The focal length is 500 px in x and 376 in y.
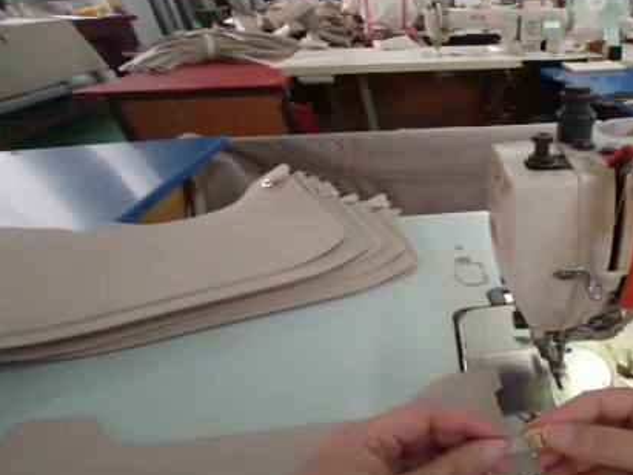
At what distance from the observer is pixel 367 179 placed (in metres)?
1.118

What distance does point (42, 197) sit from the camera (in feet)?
15.277

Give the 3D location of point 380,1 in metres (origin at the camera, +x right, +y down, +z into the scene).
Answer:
(0.308, -1.731, 2.723)

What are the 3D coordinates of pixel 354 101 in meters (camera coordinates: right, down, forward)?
(0.146, -0.766, 2.188)

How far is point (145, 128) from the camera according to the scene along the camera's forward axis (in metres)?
1.949

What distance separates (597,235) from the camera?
196 mm

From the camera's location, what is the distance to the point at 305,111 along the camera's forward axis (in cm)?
182.1

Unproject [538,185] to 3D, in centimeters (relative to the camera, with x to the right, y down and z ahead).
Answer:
(8.8, -2.8, 19.2)

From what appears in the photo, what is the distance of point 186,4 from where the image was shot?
6807 millimetres

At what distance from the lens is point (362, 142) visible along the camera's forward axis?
1.052 m

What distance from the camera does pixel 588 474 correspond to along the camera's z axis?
22.5 cm

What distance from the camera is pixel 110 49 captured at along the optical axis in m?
4.395

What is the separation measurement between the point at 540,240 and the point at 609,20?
263.5 centimetres

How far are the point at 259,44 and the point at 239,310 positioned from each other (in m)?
2.207
